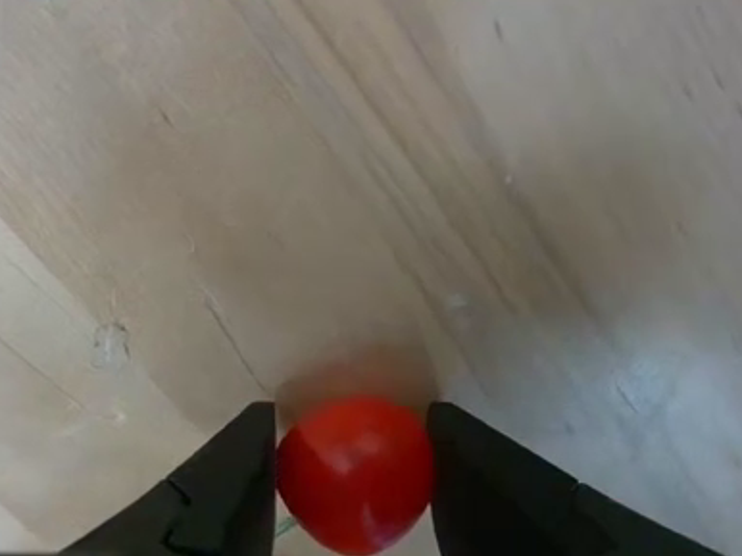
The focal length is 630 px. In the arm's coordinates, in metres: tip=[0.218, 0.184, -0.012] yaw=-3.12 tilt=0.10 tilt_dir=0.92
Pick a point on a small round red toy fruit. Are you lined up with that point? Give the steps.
Small round red toy fruit: pixel (354, 474)
Where the gripper would land: (364, 435)
Error right in the picture ≈ -0.002 m
Error up in the picture ≈ 0.005 m, after correcting for the viewing angle (in raw pixels, the point is below the landing spot)
Picture right, in the arm's axes = (cos(yaw), sin(yaw)) = (cos(-3.12), sin(-3.12)) = (-1.000, -0.022)
Picture up, in the arm's axes = (-sin(yaw), cos(yaw)) = (0.022, -1.000)
Move = error right × picture right + error up × picture up = -0.002 × (-1.000, -0.022) + 0.005 × (0.022, -1.000) = (0.002, -0.005) m
Goal = tip + move = (0.218, 0.184) + (0.002, -0.005) = (0.220, 0.179) m
Length of the move = √(0.002² + (-0.005)²) = 0.005 m
Lined up (within 0.02 m)? 0.005 < 0.02, so yes
